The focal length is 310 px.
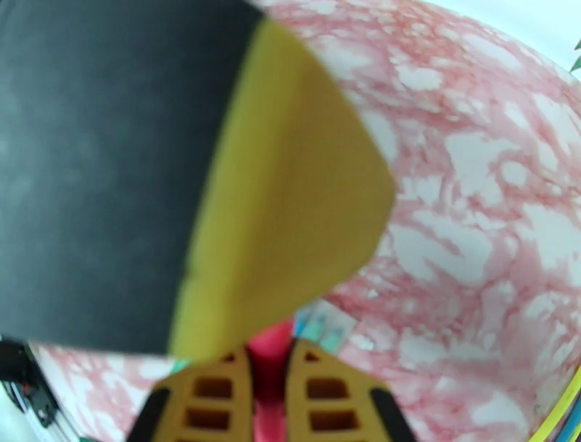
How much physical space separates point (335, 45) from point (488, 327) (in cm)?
32.1

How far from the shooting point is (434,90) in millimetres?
250

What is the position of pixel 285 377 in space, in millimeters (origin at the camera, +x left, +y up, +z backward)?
(-3, -49, -78)

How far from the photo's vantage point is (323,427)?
0.197ft

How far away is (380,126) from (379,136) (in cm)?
1.0

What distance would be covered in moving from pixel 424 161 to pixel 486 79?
14.3 cm

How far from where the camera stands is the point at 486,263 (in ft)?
0.603

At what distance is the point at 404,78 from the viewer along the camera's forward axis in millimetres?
264

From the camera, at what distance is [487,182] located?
0.671ft

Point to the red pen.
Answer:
(269, 338)

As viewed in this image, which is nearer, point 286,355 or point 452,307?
point 286,355

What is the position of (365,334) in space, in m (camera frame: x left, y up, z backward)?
(-0.064, -0.088, -0.193)

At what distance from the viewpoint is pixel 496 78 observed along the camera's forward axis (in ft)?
0.771

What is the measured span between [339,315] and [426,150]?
15.3 cm

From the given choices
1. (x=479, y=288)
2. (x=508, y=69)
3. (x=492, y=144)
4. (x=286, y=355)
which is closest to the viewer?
(x=286, y=355)

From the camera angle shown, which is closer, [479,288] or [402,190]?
[479,288]

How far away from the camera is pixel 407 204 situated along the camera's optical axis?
0.220 metres

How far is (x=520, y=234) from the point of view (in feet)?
0.593
